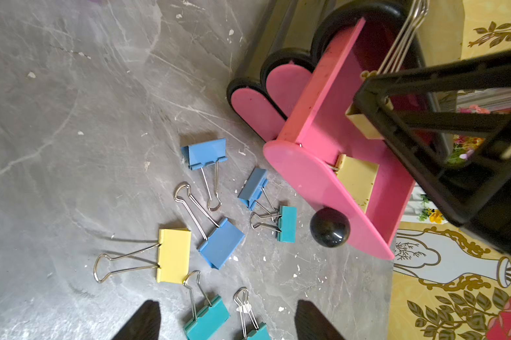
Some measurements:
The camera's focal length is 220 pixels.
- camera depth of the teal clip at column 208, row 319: 24.5 cm.
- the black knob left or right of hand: Right.
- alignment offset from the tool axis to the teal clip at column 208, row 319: 1.7 cm to the left, 14.4 cm down.
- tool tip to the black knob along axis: 7.9 cm.
